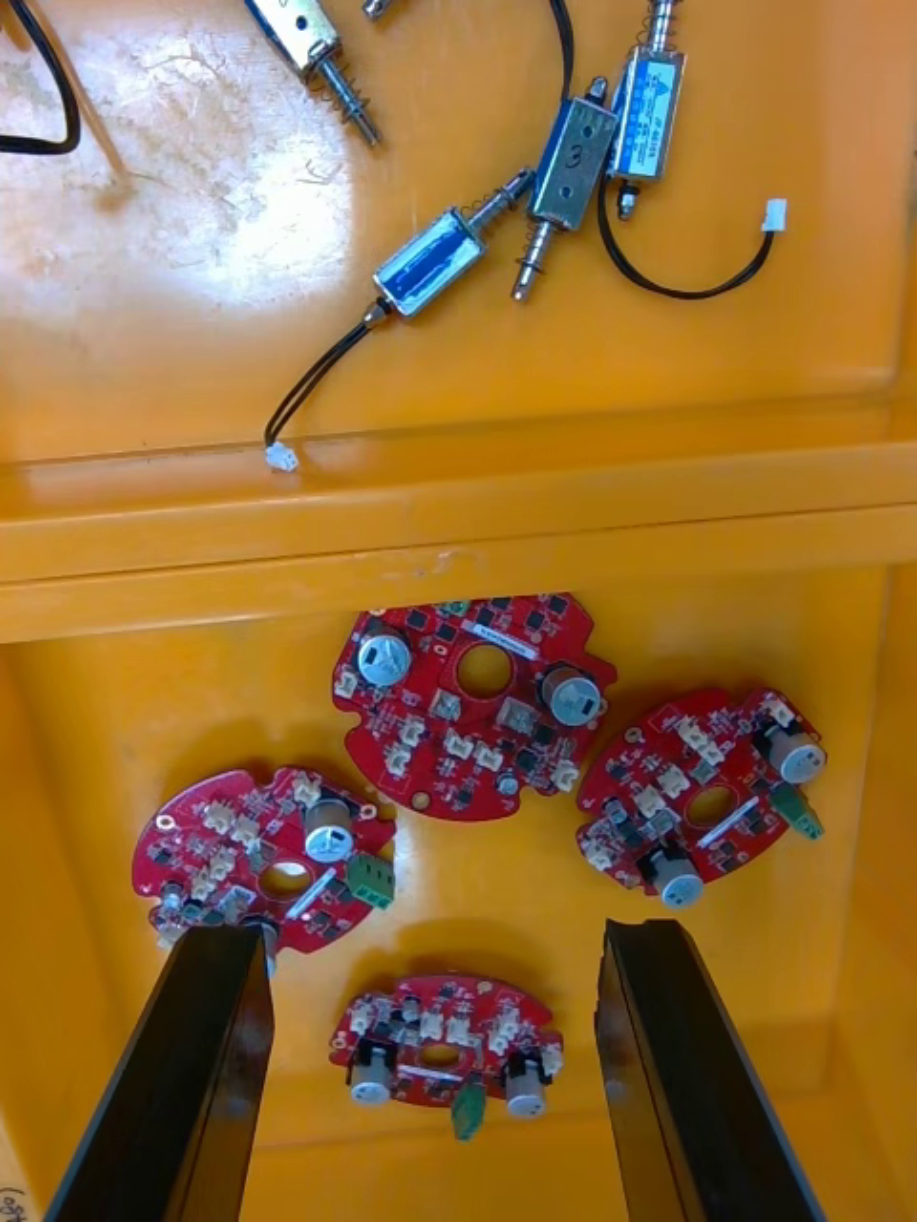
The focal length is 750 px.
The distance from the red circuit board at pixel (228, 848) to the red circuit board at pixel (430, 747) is 8.1 cm.
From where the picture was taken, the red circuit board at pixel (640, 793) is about 26.3 cm away.
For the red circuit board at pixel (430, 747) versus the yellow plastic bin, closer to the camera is the yellow plastic bin.
